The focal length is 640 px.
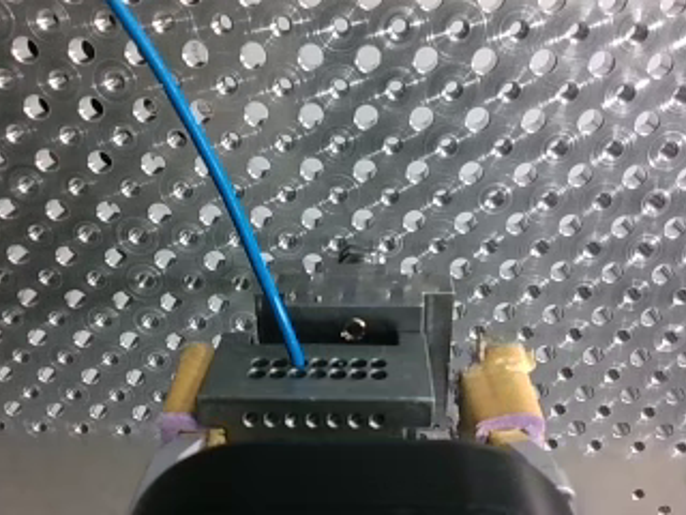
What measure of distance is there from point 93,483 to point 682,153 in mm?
302

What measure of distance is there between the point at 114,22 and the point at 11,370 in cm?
16.3

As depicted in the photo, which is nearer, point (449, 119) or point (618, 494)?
point (449, 119)

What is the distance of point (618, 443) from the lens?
297 mm

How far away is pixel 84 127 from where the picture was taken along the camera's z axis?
0.24 m

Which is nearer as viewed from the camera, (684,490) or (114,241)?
(114,241)

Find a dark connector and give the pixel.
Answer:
[311, 380]

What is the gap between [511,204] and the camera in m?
0.25

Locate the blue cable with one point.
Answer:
(211,170)

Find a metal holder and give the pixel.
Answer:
(350,320)

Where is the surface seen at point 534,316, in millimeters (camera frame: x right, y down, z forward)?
(80, 25, 269)

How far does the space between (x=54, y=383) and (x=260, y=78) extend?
0.17 metres

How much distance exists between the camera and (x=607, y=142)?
0.24 metres

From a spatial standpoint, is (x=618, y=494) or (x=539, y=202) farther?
(x=618, y=494)

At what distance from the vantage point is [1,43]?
229 millimetres

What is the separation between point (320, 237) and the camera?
0.842 ft

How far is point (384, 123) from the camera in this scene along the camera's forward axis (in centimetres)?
23.6

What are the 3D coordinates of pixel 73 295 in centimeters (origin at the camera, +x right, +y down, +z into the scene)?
(-11.3, 1.6, 27.2)

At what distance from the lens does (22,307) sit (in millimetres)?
276

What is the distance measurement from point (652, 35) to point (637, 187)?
0.05 m
